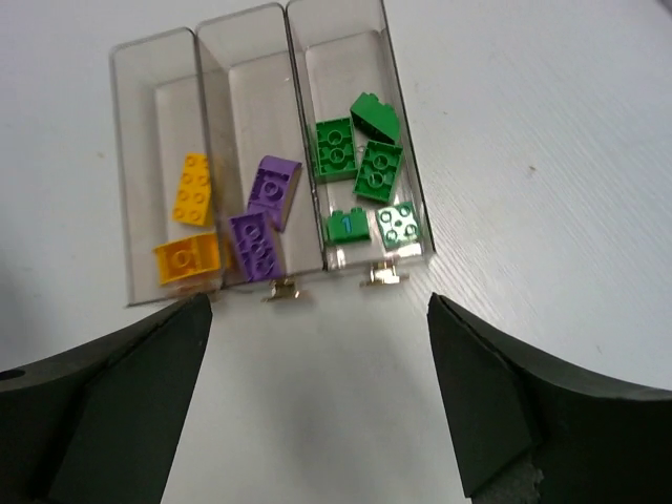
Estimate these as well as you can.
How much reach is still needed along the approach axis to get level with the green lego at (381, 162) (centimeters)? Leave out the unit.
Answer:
20
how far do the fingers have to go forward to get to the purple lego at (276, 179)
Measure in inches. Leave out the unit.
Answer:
8
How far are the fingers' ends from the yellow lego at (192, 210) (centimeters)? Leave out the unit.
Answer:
25
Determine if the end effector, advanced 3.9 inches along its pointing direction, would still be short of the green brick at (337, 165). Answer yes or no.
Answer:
yes
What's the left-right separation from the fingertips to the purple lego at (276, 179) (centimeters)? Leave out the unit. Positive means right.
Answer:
-5
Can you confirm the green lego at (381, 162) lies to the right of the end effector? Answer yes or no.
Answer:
yes
